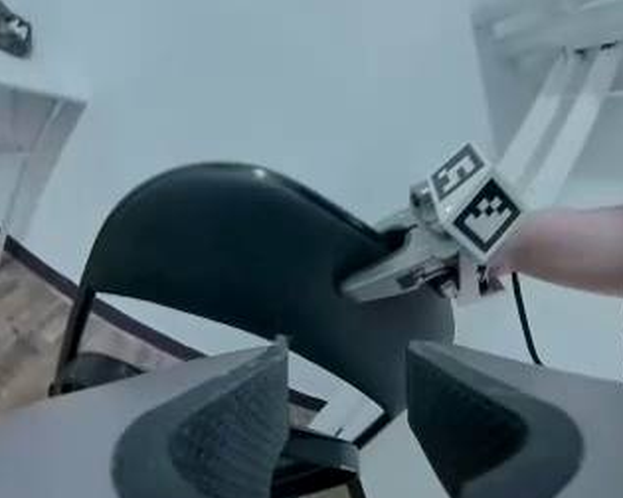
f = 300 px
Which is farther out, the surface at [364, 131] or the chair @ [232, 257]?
The surface at [364, 131].

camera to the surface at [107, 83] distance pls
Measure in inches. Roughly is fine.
36 inches.

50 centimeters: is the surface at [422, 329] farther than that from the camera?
No.

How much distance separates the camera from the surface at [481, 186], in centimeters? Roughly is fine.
22 centimeters.

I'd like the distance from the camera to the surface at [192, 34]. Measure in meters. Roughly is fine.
0.91 meters.

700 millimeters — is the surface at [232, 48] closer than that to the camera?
No.

